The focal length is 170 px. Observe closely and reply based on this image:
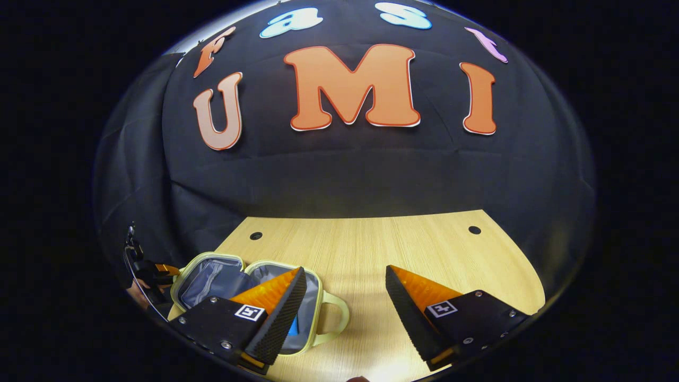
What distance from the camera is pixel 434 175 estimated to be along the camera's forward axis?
19.62 inches

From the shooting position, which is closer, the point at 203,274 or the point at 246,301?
the point at 246,301

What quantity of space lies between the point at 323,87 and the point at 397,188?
0.409 m

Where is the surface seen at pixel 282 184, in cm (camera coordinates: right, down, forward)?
(-18.5, -8.8, 56.8)

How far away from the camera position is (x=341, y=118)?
1.335ft

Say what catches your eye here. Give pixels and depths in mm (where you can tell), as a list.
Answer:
- blue tube (294,328)
- wooden table (371,244): 526 mm
- small suitcase (212,273): 343 mm

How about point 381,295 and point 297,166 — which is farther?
point 297,166

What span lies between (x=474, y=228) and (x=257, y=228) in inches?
33.52

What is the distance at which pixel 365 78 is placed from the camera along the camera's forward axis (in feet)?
1.067

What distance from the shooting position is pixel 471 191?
1.706 feet

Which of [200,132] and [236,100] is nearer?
[236,100]

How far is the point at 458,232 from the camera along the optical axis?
0.513 m

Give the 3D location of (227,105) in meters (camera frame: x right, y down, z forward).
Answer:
(-0.348, -0.369, 0.381)

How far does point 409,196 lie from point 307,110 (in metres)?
0.441

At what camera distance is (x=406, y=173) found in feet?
1.653

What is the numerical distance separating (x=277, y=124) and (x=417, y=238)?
0.586m

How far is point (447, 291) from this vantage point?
0.288 ft

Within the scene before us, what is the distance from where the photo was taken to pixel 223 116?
40.8 cm
